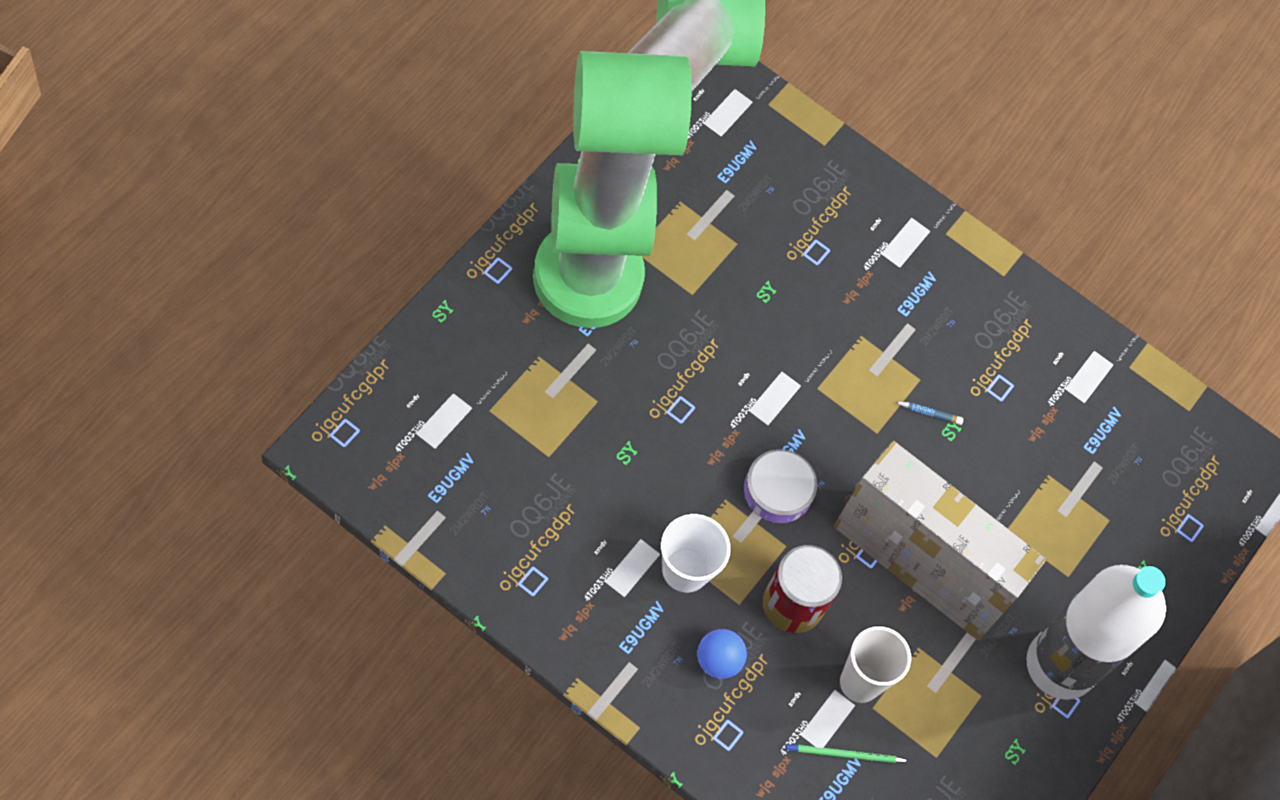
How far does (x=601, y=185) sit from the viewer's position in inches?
93.61

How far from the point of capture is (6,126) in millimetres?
3011

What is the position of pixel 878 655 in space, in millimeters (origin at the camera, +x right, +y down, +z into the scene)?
(278, 297, 2492)

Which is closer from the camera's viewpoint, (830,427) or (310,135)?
(830,427)

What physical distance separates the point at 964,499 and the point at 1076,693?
0.282 meters

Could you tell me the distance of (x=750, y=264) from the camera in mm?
2728

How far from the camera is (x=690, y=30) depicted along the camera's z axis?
2.377 meters

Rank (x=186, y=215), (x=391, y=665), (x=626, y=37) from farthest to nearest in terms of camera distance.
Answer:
(x=626, y=37)
(x=186, y=215)
(x=391, y=665)

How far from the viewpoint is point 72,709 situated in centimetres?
300.2

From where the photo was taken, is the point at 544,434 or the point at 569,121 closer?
the point at 544,434

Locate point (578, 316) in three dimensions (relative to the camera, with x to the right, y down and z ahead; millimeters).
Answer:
(-76, -103, 2633)

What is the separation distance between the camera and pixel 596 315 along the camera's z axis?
263.4 cm

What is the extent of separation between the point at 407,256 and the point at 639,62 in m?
1.178

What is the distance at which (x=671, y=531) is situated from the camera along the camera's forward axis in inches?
98.28

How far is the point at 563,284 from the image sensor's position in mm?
2644

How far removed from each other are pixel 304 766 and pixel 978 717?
3.306 feet

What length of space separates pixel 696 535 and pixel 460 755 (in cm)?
70.0
